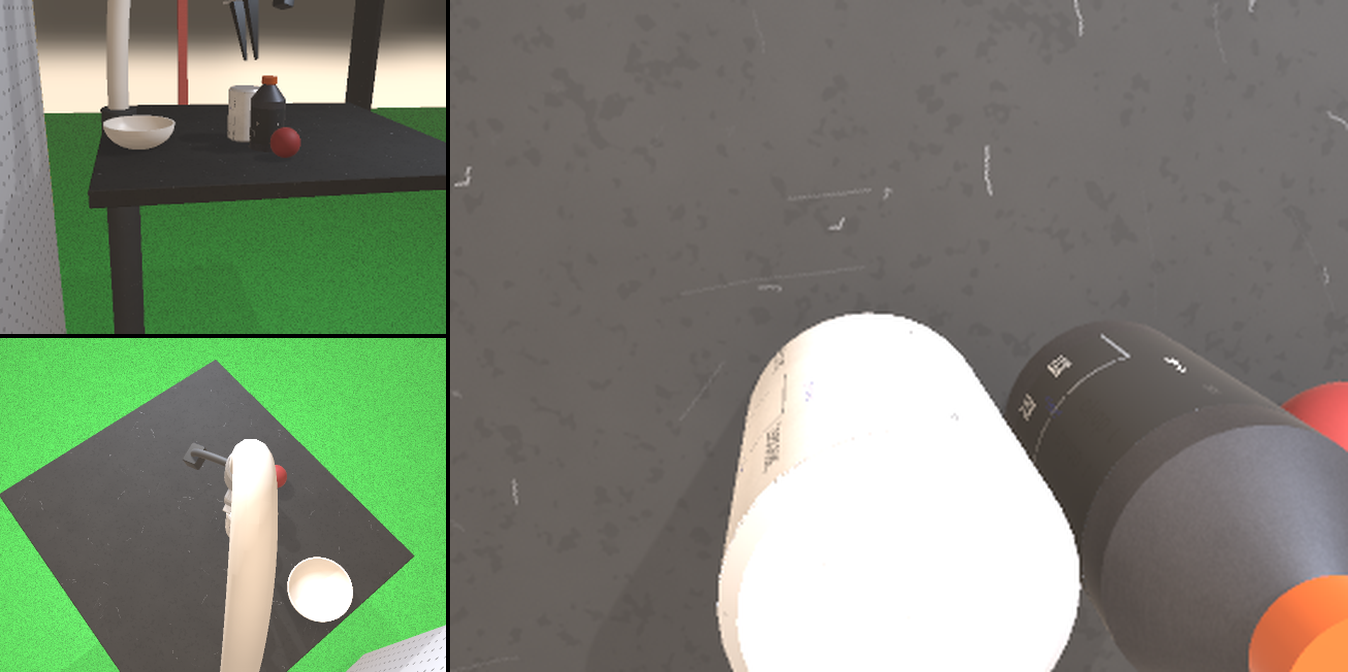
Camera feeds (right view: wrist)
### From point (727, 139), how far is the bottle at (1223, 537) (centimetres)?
17.0 centimetres.

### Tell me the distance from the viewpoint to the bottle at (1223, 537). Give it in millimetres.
177 millimetres.

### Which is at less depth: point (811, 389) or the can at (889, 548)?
The can at (889, 548).

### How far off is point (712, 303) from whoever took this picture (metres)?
0.270 metres.

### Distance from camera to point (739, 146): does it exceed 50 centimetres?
No.

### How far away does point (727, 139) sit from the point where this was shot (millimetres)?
259 millimetres.

